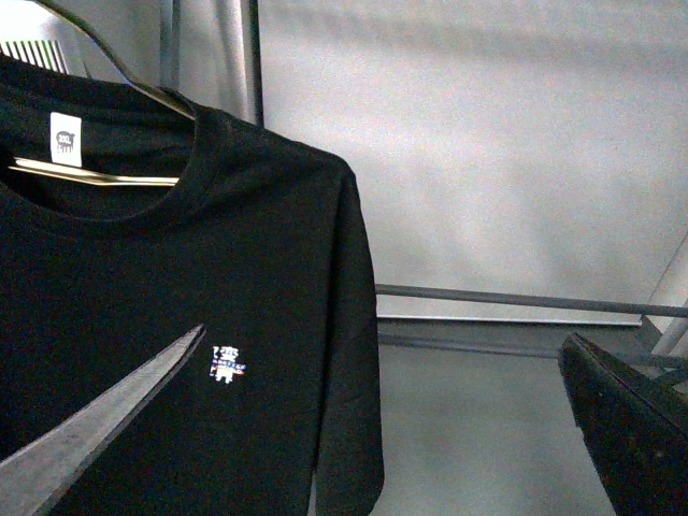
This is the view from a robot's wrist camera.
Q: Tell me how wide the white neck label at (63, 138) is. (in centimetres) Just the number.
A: 1.9
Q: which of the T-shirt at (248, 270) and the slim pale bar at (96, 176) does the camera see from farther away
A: T-shirt
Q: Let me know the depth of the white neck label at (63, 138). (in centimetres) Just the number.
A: 27.4
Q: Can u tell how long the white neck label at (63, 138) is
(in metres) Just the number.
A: 0.032
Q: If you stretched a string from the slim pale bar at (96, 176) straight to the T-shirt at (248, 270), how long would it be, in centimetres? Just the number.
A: 12.0
